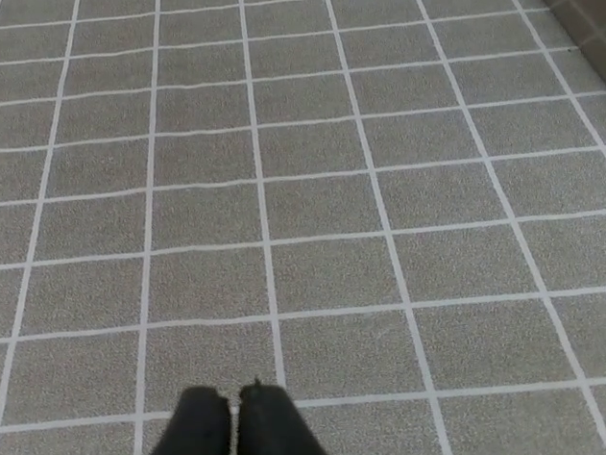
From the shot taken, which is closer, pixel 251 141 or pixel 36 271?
pixel 36 271

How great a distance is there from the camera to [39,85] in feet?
1.409

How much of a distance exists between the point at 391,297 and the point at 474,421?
0.057 metres

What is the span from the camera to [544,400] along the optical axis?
0.282 meters

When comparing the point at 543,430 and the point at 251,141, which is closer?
the point at 543,430

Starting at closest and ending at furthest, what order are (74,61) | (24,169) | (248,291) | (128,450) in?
1. (128,450)
2. (248,291)
3. (24,169)
4. (74,61)

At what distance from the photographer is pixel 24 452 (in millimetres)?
268

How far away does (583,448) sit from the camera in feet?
0.883

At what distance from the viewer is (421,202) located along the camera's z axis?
35.5cm

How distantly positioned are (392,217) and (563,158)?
3.13 inches

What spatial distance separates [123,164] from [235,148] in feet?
0.165

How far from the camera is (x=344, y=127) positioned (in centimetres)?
39.4

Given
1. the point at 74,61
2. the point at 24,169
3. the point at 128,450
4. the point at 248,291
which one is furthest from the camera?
the point at 74,61

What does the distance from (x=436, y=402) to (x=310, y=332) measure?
0.162 ft

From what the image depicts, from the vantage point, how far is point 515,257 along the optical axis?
33.0 cm

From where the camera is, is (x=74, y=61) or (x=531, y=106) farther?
(x=74, y=61)

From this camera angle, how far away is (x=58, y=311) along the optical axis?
313mm

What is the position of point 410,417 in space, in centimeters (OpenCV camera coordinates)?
(3.4, 6.0, 27.8)

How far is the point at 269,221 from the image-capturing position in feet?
1.142

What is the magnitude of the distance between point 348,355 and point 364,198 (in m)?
0.083

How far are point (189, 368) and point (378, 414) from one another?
0.065 meters

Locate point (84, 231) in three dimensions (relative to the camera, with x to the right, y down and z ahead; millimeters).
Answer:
(-89, 2, 347)

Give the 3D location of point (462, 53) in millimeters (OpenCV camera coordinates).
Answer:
(77, -85, 436)
